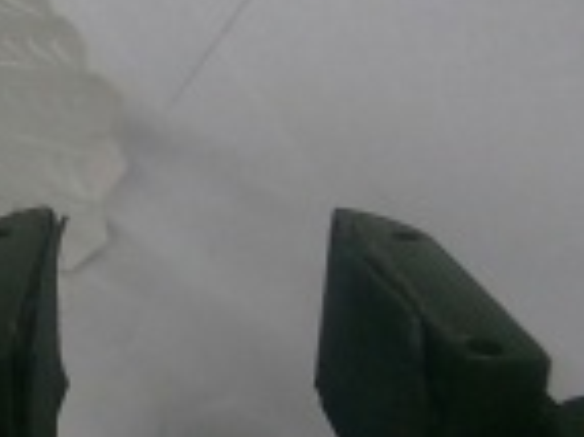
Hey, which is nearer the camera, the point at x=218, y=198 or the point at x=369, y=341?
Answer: The point at x=369, y=341
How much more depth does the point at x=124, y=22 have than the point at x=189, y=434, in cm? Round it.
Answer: About 3 cm
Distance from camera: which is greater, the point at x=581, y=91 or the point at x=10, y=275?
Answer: The point at x=581, y=91
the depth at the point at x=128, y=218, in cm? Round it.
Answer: About 15 cm
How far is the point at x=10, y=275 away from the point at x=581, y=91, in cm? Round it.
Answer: About 11 cm
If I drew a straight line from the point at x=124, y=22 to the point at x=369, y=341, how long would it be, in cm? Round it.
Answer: About 10 cm
